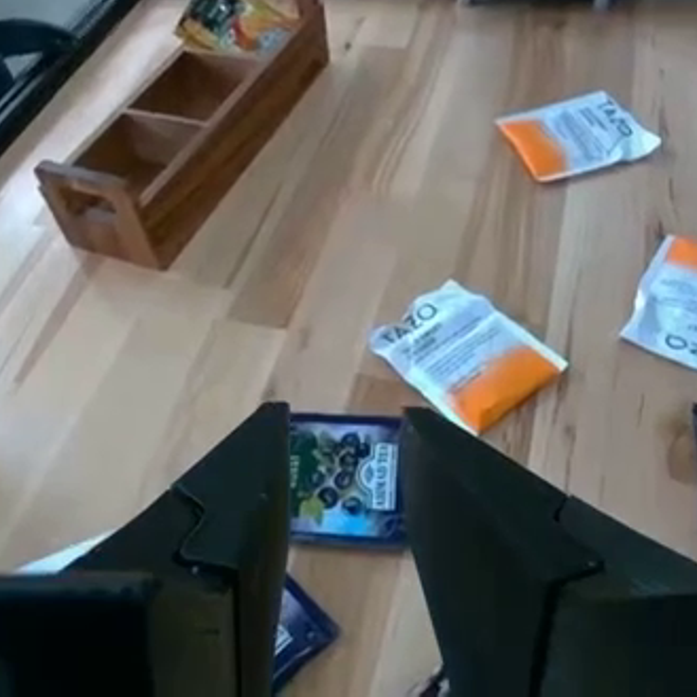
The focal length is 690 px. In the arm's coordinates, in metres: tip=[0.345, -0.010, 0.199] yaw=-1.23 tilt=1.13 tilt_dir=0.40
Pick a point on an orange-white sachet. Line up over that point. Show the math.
Orange-white sachet: at (462, 350)
Going straight down, the gripper lands: below the image
Error right in the image ~ 0.054 m
Error up in the image ~ 0.170 m
Image right, in the arm's axes = (cos(yaw), sin(yaw)) = (cos(-1.23), sin(-1.23)) = (0.334, -0.942)
Image up, in the arm's axes = (-sin(yaw), cos(yaw)) = (0.942, 0.334)
Move = error right * image right + error up * image up = 0.054 * (0.334, -0.942) + 0.170 * (0.942, 0.334) = (0.178, 0.006) m
Target = tip + move = (0.345, -0.010) + (0.178, 0.006) = (0.523, -0.004) m
Distance to move = sqrt(0.178**2 + 0.006**2) = 0.178 m
Lined up to begin with (within 0.02 m)? 0.178 >= 0.02, so no
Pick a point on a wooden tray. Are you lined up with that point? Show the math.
Wooden tray: at (231, 115)
Going straight down, the gripper lands: below the image
Error right in the image ~ -0.066 m
Error up in the image ~ 0.341 m
Image right, in the arm's axes = (cos(yaw), sin(yaw)) = (cos(-1.23), sin(-1.23)) = (0.334, -0.942)
Image up, in the arm's axes = (-sin(yaw), cos(yaw)) = (0.942, 0.334)
Move = error right * image right + error up * image up = -0.066 * (0.334, -0.942) + 0.341 * (0.942, 0.334) = (0.299, 0.176) m
Target = tip + move = (0.345, -0.010) + (0.299, 0.176) = (0.644, 0.166) m
Distance to move = sqrt(0.299**2 + 0.176**2) = 0.347 m
Lined up (within 0.02 m)? 0.347 >= 0.02, so no
